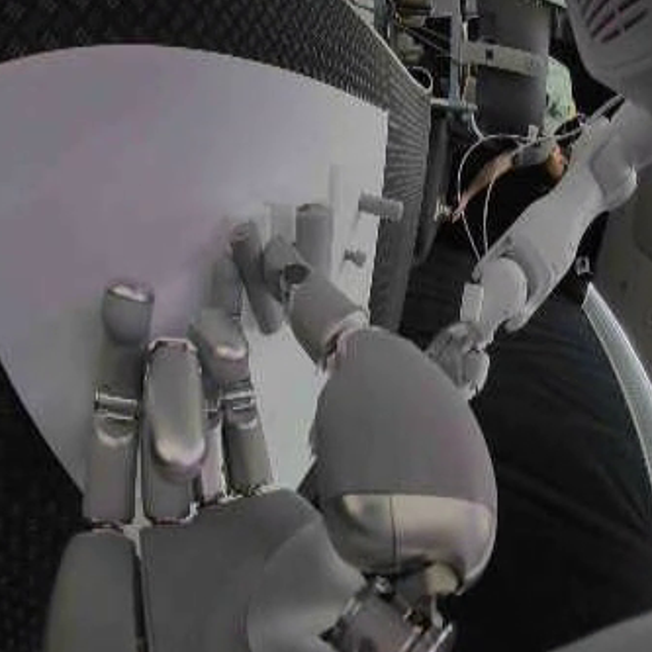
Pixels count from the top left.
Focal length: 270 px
Does the camera see the point at (418, 124) at a greater distance than the point at (75, 302)? Yes or no?
Answer: Yes.
Checking: how far is the point at (106, 141) from my camera right now?
Answer: 0.062 m.
does the camera sit more than 0.2 m from the point at (396, 179)
Yes or no?
Answer: Yes.
Along the viewing direction, how far away is the point at (153, 77)?
Answer: 0.070 m.
The point at (326, 87) is how far from the camera?
Answer: 0.170 m.
In this picture, how far from the camera is the point at (67, 159)?
Answer: 0.051 m.
How far from the point at (75, 302) is the point at (67, 159)?
Answer: 0.042 m.
